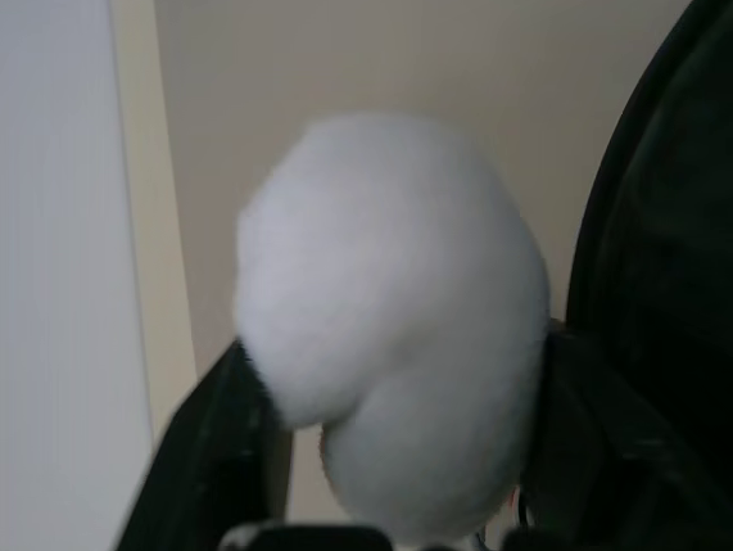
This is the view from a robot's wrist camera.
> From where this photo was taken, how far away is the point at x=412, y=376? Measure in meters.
roughly 0.068 m
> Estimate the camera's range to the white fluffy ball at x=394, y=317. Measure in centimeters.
roughly 6.5 cm
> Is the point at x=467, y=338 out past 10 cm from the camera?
no
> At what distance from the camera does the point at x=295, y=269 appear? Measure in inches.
roughly 2.6 in
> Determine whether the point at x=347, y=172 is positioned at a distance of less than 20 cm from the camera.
yes
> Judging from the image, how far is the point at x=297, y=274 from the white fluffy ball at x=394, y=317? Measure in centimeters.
roughly 1.4 cm
